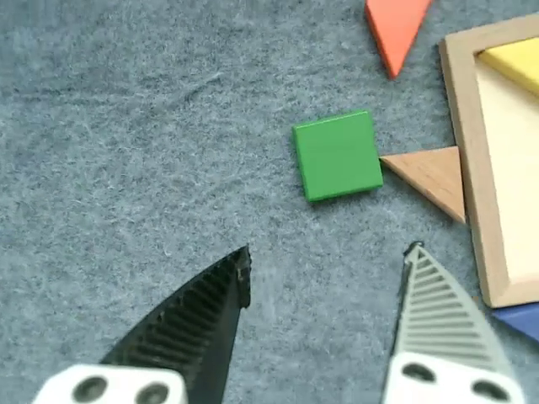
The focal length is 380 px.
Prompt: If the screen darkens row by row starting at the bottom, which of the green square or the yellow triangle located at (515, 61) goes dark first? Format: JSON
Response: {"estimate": "the green square"}

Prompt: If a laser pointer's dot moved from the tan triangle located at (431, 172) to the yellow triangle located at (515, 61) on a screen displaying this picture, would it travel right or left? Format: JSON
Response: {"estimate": "right"}

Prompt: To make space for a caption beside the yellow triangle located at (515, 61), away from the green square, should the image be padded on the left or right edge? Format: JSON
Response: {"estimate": "right"}

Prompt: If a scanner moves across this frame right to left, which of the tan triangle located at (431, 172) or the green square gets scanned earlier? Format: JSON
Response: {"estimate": "the tan triangle"}

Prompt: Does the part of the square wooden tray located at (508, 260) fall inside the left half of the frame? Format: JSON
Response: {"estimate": "no"}

